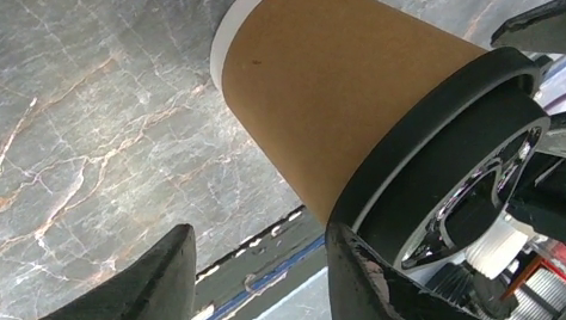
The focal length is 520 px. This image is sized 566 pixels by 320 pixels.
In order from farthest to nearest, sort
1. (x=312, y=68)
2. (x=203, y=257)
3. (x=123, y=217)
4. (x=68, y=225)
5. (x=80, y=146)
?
1. (x=203, y=257)
2. (x=123, y=217)
3. (x=68, y=225)
4. (x=80, y=146)
5. (x=312, y=68)

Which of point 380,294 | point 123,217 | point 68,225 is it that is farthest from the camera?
point 123,217

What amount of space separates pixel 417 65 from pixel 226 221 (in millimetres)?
173

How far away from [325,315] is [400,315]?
1.649 feet

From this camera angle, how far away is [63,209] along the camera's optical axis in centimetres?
20.2

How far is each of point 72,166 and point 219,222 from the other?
113 mm

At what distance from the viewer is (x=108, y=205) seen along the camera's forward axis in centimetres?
21.8

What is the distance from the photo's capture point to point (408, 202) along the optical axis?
0.144 metres

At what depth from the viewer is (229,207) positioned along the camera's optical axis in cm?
28.6

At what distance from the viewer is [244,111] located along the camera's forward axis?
19.1cm

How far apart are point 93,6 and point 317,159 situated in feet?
0.270

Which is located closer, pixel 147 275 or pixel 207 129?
pixel 147 275

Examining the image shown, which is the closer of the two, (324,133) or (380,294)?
(380,294)

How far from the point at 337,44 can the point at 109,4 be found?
0.236 ft

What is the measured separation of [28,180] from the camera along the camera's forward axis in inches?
7.09

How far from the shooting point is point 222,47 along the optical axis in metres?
0.196

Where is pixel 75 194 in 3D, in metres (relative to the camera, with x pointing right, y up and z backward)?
(-0.082, -0.013, -0.200)

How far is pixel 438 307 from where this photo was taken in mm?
86

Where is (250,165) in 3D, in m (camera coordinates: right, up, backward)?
(-0.018, -0.003, -0.273)

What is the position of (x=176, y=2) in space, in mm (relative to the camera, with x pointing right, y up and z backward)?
(-37, 53, -175)

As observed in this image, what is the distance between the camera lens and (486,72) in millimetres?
139

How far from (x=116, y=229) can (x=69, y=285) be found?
0.035 m

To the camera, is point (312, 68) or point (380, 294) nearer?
point (380, 294)
